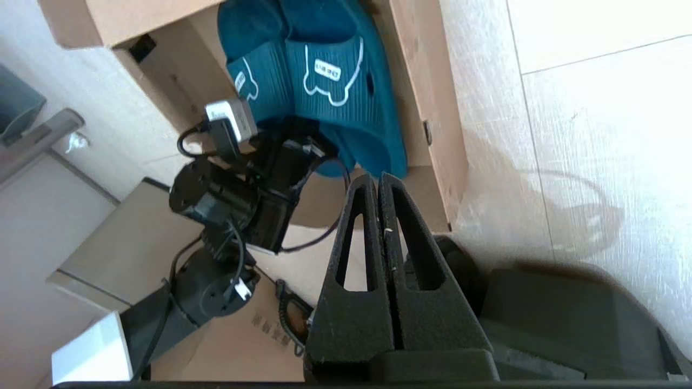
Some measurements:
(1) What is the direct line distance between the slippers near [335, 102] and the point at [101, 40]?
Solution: My estimate is 11.1 inches.
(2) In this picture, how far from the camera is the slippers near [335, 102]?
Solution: It's about 15.1 inches away.
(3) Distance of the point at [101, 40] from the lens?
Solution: Depth: 15.6 inches.
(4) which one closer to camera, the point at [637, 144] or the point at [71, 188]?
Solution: The point at [637, 144] sits closer.
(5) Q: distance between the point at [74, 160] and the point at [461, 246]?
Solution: It's about 45.5 inches.
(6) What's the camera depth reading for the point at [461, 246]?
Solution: About 24.6 inches.
